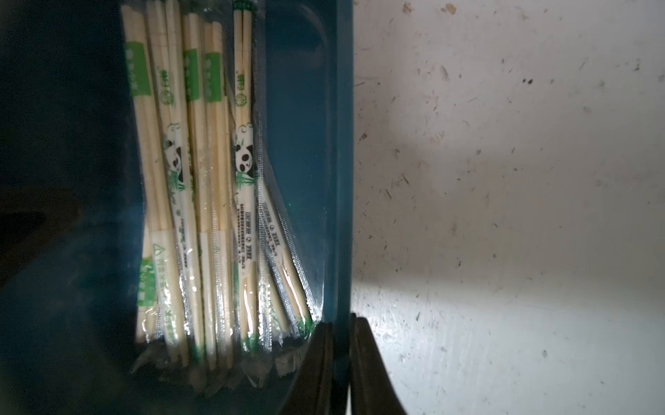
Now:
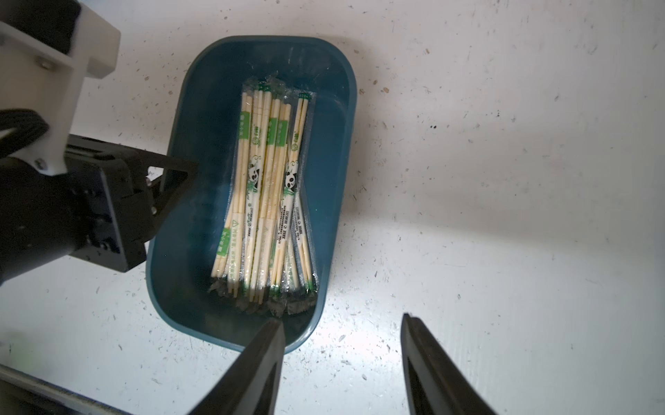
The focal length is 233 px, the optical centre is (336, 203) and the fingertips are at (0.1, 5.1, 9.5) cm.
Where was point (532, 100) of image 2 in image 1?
out of view
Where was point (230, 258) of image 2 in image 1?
[163, 307]
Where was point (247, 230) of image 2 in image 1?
[182, 256]
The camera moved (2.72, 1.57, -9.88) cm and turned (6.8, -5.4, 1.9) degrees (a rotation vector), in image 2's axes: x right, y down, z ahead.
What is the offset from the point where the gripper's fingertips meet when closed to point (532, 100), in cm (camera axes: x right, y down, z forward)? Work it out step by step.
Same point in image 1: out of view, so can't triangulate
Depth by eye ~ 21.9 cm
Right of the camera ~ 18.4 cm
Down from the camera ~ -9.1 cm
From the fingertips = (right, down, depth) - fingertips = (18.4, -9.1, 21.9) - (0.1, 5.1, 9.5) = (18.3, -14.2, 12.4) cm
If I closed now, would that point be between the fingertips? no
